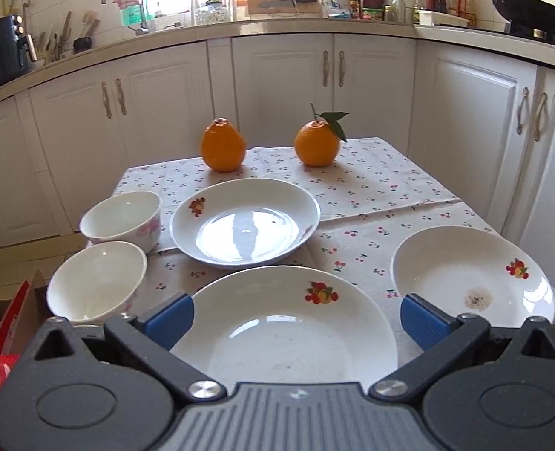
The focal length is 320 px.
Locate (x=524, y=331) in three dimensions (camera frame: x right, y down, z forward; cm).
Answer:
(7.3, 3.2, 7.0)

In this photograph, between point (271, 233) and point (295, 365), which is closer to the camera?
point (295, 365)

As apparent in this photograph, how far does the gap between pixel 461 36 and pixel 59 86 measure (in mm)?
1438

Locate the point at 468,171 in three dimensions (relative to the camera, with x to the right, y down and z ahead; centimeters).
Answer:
(68.1, -19.4, 97.9)

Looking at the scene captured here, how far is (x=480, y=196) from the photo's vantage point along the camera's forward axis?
94.0cm

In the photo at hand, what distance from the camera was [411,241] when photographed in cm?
32.0

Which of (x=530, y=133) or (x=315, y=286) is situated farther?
(x=530, y=133)

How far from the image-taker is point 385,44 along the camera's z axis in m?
1.068

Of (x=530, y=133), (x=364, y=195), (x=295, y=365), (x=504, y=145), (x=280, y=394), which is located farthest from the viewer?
(x=504, y=145)

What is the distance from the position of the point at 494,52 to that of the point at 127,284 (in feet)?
3.518

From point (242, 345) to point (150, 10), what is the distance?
170.0 centimetres

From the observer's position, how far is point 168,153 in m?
1.173

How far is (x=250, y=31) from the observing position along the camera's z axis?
94.4 centimetres

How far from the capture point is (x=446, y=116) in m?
1.037

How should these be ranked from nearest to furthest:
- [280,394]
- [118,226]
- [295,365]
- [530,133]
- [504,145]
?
[280,394]
[295,365]
[118,226]
[530,133]
[504,145]

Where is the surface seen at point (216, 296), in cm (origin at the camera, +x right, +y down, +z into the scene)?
(-5.6, 6.4, 28.0)

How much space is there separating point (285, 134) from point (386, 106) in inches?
17.77

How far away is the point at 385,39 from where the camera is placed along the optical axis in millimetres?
1054

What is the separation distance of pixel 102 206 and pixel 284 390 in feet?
1.313

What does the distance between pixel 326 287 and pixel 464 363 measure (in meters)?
0.214

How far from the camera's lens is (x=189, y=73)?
102.1 centimetres

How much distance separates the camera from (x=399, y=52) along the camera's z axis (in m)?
1.092
